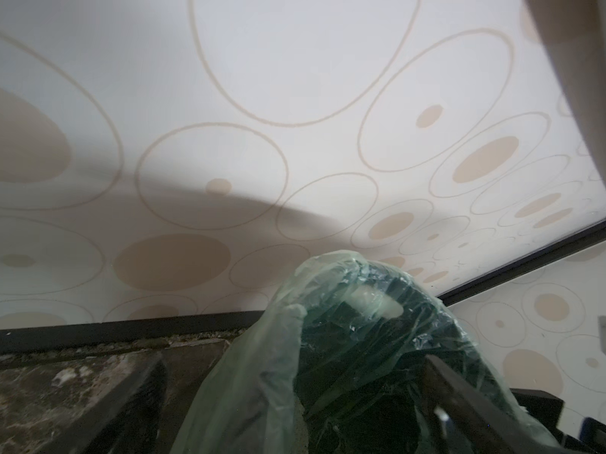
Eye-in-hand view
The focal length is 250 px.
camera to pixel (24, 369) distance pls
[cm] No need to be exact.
21
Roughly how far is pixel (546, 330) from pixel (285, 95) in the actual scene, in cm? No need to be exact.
81
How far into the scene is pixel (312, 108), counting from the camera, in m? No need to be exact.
0.15
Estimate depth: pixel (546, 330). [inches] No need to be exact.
24
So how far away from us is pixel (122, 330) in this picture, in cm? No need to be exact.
28
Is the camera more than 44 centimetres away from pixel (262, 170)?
no
